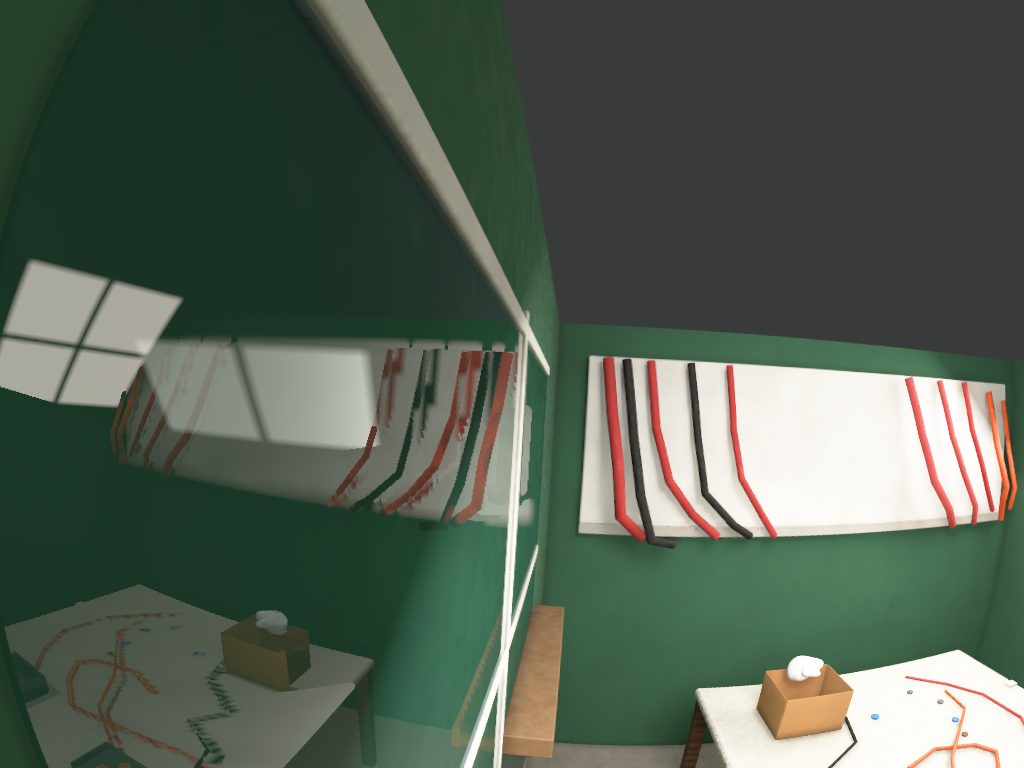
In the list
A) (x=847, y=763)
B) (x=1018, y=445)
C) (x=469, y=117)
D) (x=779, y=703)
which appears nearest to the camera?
(x=469, y=117)

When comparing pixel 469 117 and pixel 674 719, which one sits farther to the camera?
pixel 674 719

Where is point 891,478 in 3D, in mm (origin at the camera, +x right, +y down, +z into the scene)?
(2301, 573, 2327)

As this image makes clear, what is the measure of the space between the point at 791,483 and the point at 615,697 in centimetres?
163.4

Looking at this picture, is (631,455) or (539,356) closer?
(539,356)

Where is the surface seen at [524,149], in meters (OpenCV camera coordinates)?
(0.022, -0.417, 0.807)

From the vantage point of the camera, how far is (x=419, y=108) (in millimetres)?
242

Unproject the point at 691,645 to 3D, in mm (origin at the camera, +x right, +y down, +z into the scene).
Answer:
(1054, 1535, 2477)

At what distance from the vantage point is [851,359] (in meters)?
2.471

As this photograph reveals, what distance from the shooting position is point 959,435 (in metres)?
2.265

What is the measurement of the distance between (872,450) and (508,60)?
291.0 centimetres

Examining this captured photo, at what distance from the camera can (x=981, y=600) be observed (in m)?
2.173

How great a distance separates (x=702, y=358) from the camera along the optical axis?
2.593 m

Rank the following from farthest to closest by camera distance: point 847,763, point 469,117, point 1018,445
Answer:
point 1018,445 > point 847,763 > point 469,117

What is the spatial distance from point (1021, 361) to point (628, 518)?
319.2cm

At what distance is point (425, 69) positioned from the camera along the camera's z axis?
27.5cm

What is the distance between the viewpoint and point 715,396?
2512 mm

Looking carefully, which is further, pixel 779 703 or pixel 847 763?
pixel 779 703

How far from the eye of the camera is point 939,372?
237.0 centimetres

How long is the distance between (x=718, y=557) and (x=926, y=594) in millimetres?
1700

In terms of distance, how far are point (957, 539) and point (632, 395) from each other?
2.631 m

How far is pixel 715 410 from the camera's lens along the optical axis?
2.507 m

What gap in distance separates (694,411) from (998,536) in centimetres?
277.1
